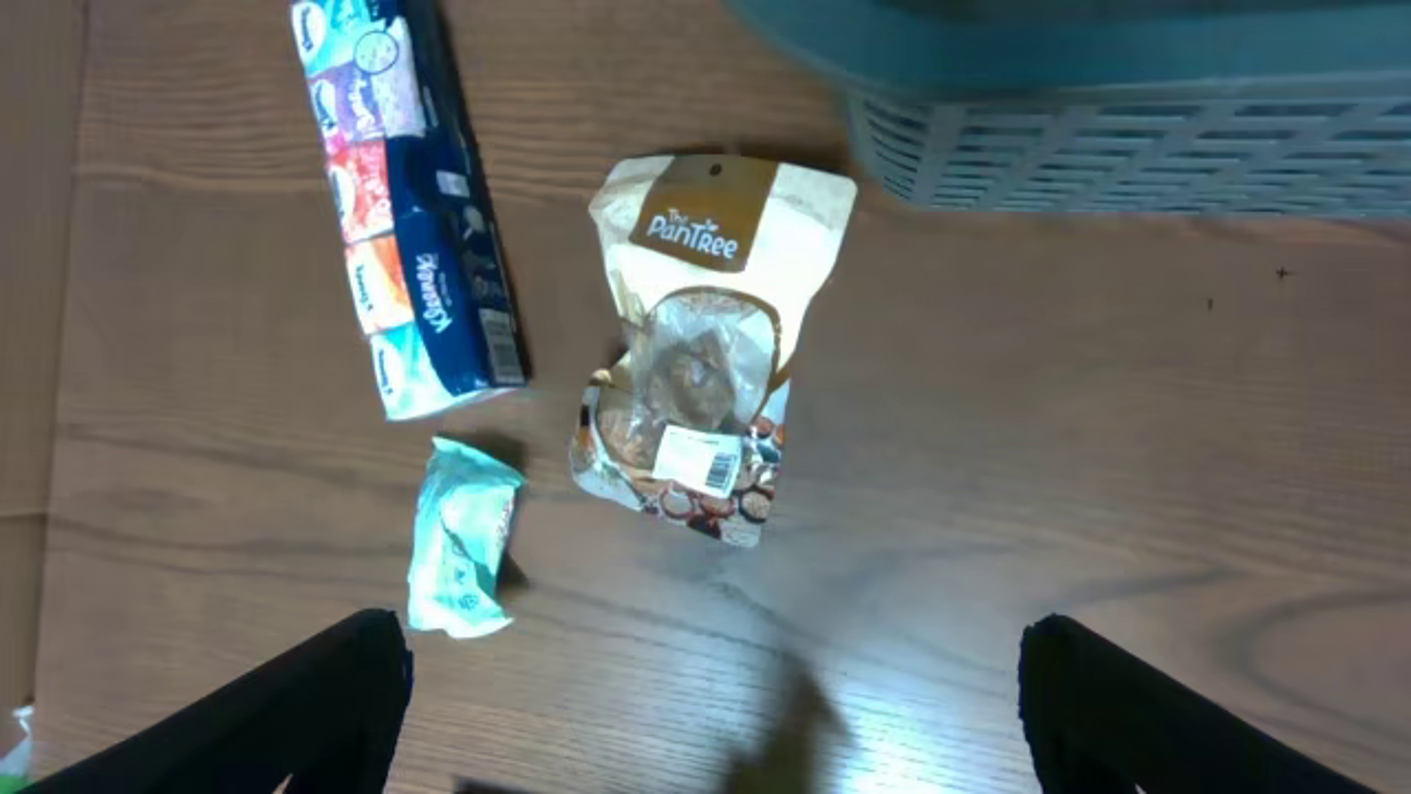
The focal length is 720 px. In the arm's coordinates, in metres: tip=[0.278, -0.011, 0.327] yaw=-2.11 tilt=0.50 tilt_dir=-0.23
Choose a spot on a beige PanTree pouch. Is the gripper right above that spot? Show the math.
Beige PanTree pouch: at (722, 223)
Going straight down, the gripper lands at: (802, 466)
Gap right in the picture ≈ -0.042 m
Gap up in the picture ≈ 0.135 m
Picture right, in the arm's axes = (cos(yaw), sin(yaw)) = (cos(-2.11), sin(-2.11)) = (-0.513, -0.858)
Picture up, in the arm's axes = (-sin(yaw), cos(yaw)) = (0.858, -0.513)
Move = gap right × picture right + gap up × picture up = -0.042 × (-0.513, -0.858) + 0.135 × (0.858, -0.513) = (0.137, -0.033) m
New position = tip + move = (0.278, -0.011) + (0.137, -0.033) = (0.415, -0.044) m
Length of the move = √(0.137² + (-0.033)²) = 0.141 m
Lined up (within 0.02 m)? 0.141 ≥ 0.02, so no
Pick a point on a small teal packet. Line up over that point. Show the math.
Small teal packet: at (472, 484)
Going straight down, the gripper lands at: (802, 466)
Gap right in the picture ≈ -0.192 m
Gap up in the picture ≈ -0.012 m
Picture right, in the arm's axes = (cos(yaw), sin(yaw)) = (cos(-2.11), sin(-2.11)) = (-0.513, -0.858)
Picture up, in the arm's axes = (-sin(yaw), cos(yaw)) = (0.858, -0.513)
Move = gap right × picture right + gap up × picture up = -0.192 × (-0.513, -0.858) + (-0.012) × (0.858, -0.513) = (0.088, 0.171) m
New position = tip + move = (0.278, -0.011) + (0.088, 0.171) = (0.366, 0.160) m
Length of the move = √(0.088² + 0.171²) = 0.192 m
Lined up before moving (within 0.02 m)? 0.192 ≥ 0.02, so no
